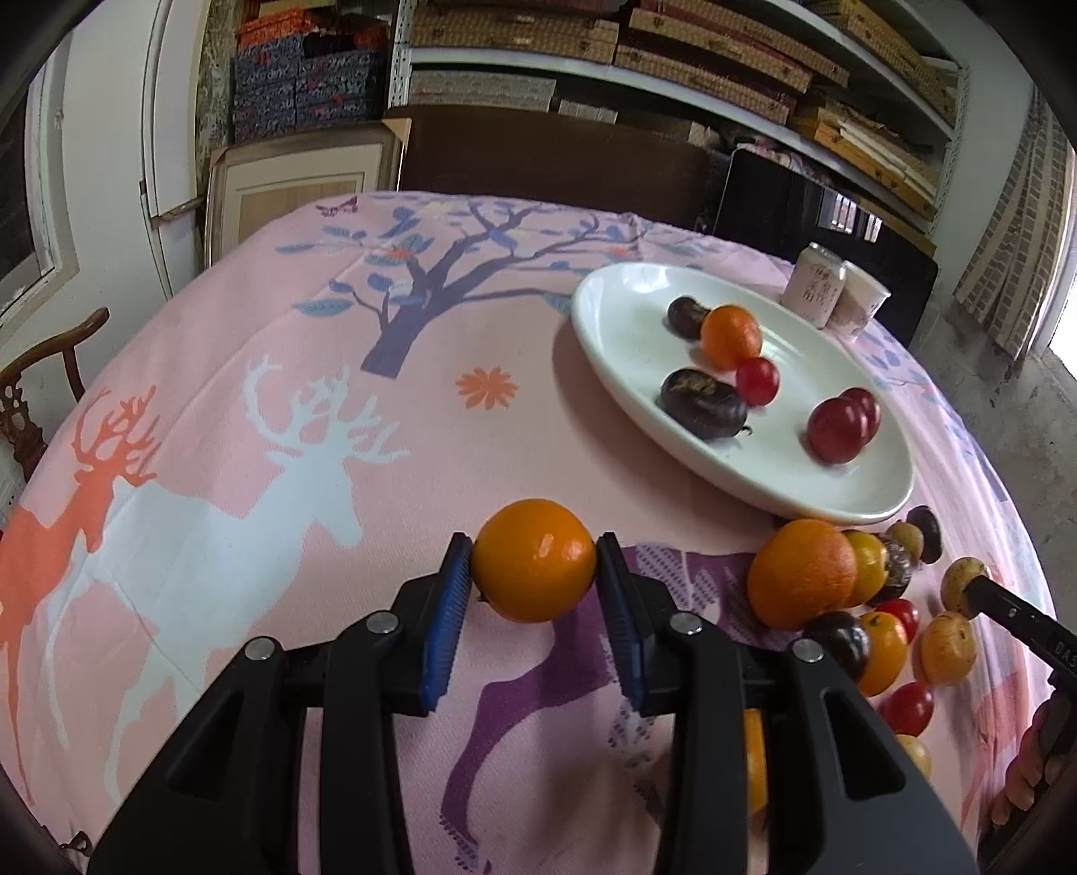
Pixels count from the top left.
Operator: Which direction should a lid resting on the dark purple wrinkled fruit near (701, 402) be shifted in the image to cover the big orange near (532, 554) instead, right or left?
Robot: left
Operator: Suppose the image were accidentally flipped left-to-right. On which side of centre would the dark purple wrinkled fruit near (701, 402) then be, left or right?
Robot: left
